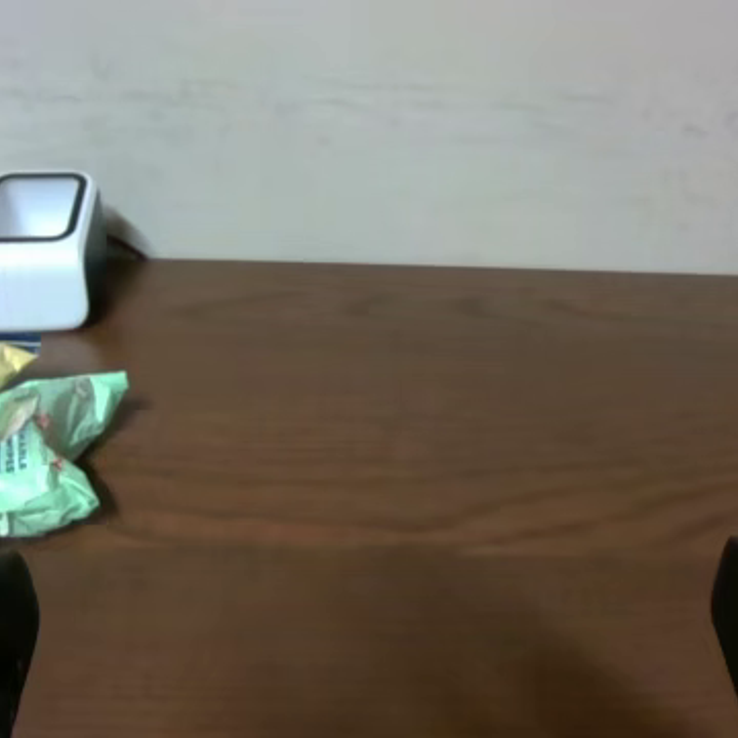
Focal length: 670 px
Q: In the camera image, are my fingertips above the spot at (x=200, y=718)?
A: yes
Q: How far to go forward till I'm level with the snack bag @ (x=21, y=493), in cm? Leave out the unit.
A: 17.8
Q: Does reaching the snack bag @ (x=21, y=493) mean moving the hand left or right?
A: left
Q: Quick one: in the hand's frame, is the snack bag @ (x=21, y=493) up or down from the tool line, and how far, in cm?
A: down by 10.7
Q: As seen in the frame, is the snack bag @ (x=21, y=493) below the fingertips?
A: no
